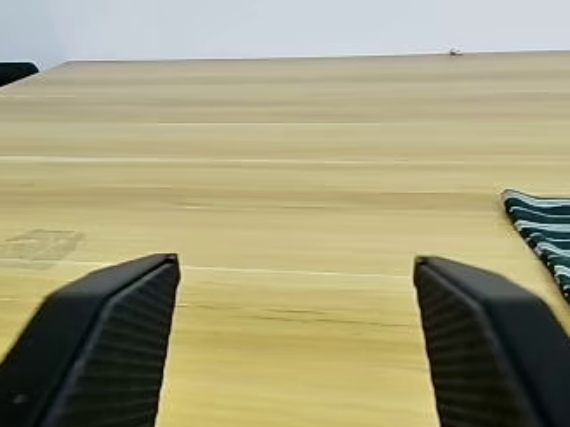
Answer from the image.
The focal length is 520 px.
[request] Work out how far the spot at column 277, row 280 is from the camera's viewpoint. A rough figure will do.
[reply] 34 centimeters.
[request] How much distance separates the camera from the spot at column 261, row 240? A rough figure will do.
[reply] 38 centimeters.
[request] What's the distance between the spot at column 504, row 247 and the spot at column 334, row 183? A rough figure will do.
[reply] 16 centimeters.
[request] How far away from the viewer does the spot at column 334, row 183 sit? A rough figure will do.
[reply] 46 centimeters.
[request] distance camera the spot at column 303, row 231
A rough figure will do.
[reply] 39 centimeters.
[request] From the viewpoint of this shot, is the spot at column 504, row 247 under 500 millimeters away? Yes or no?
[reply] Yes.
